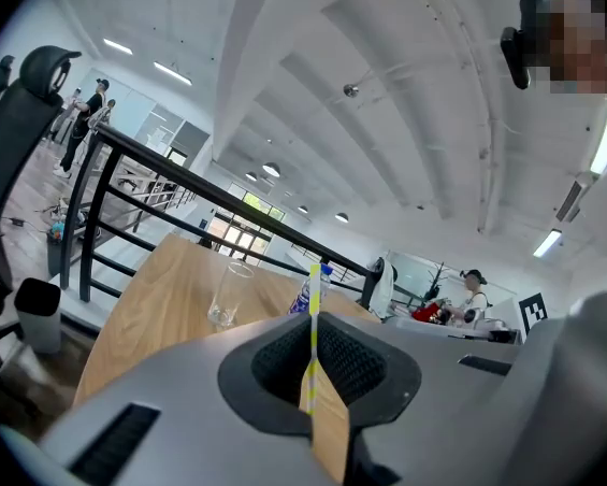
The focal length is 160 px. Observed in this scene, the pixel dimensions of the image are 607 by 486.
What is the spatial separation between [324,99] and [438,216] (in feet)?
17.794

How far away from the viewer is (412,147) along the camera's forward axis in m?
3.054

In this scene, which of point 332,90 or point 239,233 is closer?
point 332,90

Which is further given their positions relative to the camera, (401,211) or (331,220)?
(331,220)

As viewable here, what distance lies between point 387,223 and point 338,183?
2.563 meters

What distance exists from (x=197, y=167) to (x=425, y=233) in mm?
8315

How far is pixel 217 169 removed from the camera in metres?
6.152

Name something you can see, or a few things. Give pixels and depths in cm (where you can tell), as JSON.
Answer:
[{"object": "thin yellow-and-white striped straw", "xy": [314, 317]}, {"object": "cup", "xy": [229, 295], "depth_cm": 37.0}]

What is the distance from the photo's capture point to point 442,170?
307.5 cm

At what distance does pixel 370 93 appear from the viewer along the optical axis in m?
2.336

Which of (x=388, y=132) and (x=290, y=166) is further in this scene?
(x=290, y=166)

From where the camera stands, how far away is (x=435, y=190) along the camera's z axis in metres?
3.850

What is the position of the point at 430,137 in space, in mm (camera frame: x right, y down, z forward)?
(2688, -2254, 2499)

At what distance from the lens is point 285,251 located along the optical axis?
8371mm

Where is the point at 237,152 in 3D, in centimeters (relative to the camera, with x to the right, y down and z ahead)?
(-279.6, -379.8, 605.2)

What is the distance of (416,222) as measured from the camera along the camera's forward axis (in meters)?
5.351

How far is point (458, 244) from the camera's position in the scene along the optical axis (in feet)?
14.055

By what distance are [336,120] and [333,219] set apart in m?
4.698
